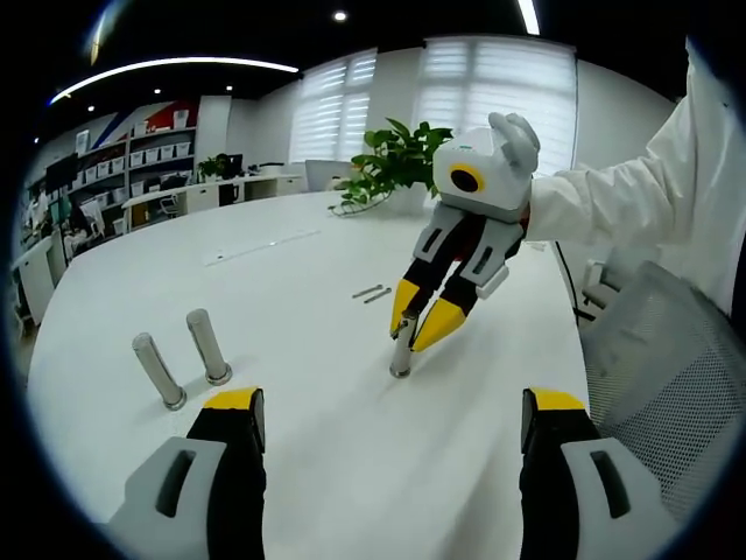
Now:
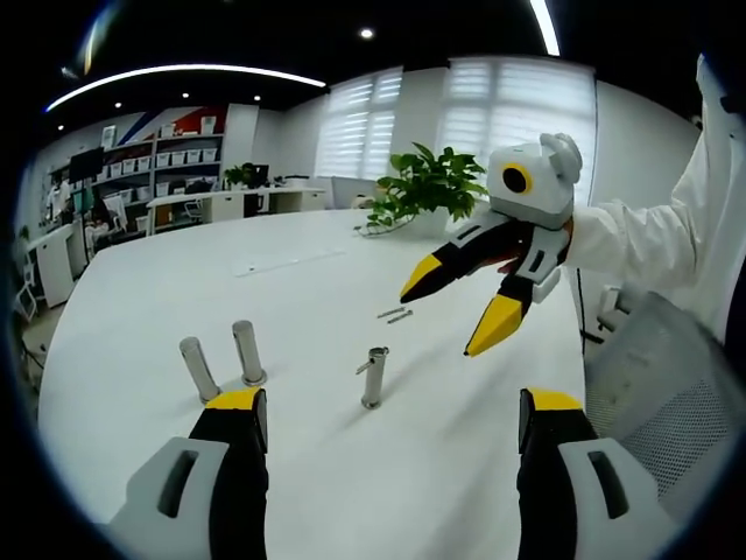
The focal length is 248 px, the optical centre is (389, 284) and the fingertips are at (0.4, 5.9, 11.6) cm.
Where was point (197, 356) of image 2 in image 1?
[152, 355]
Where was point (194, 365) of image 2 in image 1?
[149, 364]
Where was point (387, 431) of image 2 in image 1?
[374, 416]
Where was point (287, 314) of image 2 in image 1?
[256, 300]
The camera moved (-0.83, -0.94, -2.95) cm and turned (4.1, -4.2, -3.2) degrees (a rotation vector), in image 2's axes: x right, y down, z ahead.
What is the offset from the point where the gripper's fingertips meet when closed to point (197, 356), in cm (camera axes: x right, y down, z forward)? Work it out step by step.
Same point in image 1: (152, 355)
Lens distortion: too large to triangulate
Depth ~ 14.9 cm
Right of the camera ~ -15.5 cm
Down from the camera ~ 5.8 cm
Offset = (right, down, depth) - fingertips = (-15.5, 5.8, 14.9) - (0.4, 5.9, 11.6) = (-15.9, -0.1, 3.3) cm
Would the fingertips close on that exact spot? no
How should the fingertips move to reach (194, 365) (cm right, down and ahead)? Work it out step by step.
Same point in image 1: (149, 364)
Lens distortion: too large to triangulate
Depth ~ 14.6 cm
Right of the camera ~ -15.8 cm
Down from the camera ~ 6.5 cm
Offset = (right, down, depth) - fingertips = (-15.8, 6.5, 14.6) - (0.4, 5.9, 11.6) = (-16.2, 0.6, 3.0) cm
Would the fingertips close on that exact spot? no
